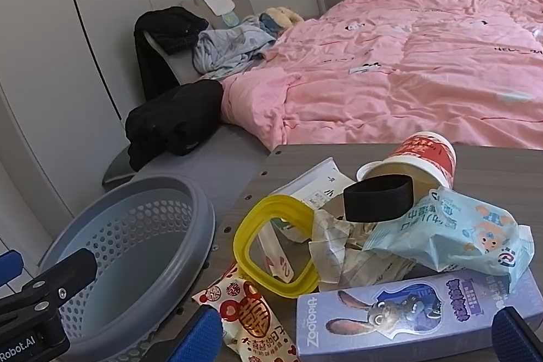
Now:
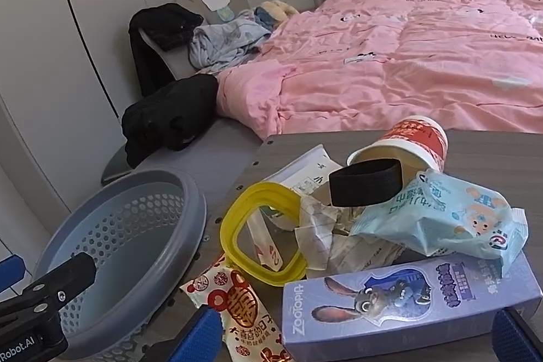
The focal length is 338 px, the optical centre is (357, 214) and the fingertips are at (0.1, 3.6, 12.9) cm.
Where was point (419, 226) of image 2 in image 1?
[431, 243]
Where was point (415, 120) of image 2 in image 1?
[425, 136]
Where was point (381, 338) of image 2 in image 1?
[392, 351]
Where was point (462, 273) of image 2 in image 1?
[471, 288]
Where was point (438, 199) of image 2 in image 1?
[449, 216]
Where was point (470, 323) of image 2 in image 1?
[478, 336]
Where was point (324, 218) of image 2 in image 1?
[337, 232]
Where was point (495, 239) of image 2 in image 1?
[503, 256]
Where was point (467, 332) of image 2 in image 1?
[475, 345]
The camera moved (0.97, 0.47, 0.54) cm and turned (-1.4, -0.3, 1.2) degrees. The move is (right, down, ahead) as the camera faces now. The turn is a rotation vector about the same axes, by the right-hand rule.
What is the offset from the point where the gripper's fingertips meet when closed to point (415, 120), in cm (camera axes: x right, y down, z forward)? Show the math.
Match in image 1: (425, 136)
Lens distortion: small
With the camera's turn undone = (425, 136) rotated by (1.4, 0.3, -1.2) degrees = (426, 126)
Shift in x = 426 - 415 = 11 px
Pixels from centre = 426 - 357 = 69 px
Depth = (focal length * move right - pixels from centre * move ahead) / shift = (338 * 0.97 - 69 * 0.54) / 11 = (327.86 - 37.26) / 11 = 290.6 / 11 = 26.4 cm
Right of the camera: about 4.7 cm
Down from the camera: about -7.7 cm
From the fingertips = (right, down, depth) - fingertips = (4.7, -7.7, 26.4) - (0.1, 3.6, 12.9) = (4.6, -11.3, 13.5) cm
Between the fingers? no
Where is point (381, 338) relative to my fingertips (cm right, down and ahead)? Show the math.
Match in image 1: (392, 351)
Lens distortion: too large to triangulate
Depth: about 17.4 cm
Right of the camera: about 1.3 cm
Down from the camera: about 6.7 cm
From the fingertips = (right, down, depth) - fingertips = (1.3, 6.7, 17.4) - (0.1, 3.6, 12.9) = (1.2, 3.1, 4.5) cm
Between the fingers? no
